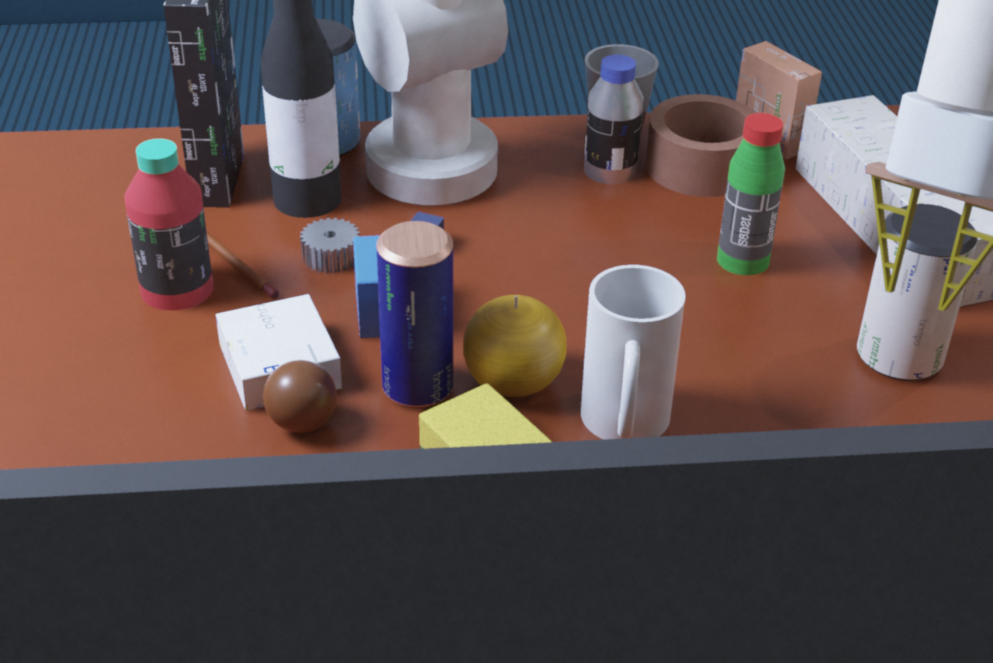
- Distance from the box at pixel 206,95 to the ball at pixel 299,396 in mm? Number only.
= 327
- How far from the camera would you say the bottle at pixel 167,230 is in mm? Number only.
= 1085
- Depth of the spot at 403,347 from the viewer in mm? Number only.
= 1006
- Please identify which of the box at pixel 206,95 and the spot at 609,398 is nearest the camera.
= spot at 609,398
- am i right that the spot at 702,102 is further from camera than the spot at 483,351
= yes
